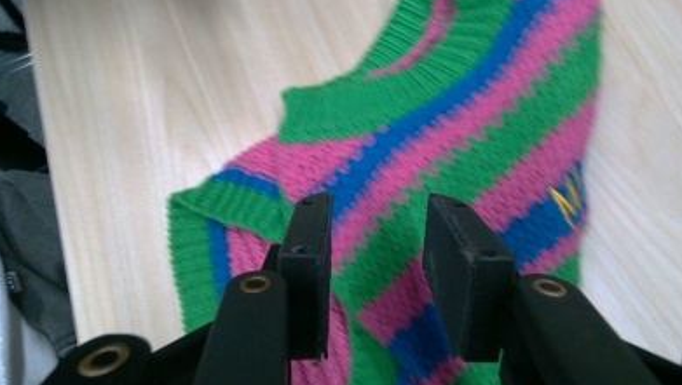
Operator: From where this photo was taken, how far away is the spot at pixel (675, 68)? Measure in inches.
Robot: 6.0 inches
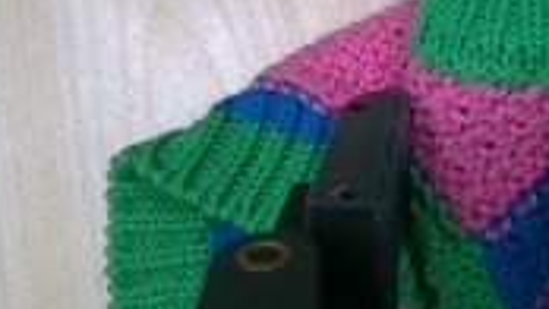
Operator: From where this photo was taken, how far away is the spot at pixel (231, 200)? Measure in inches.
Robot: 4.1 inches
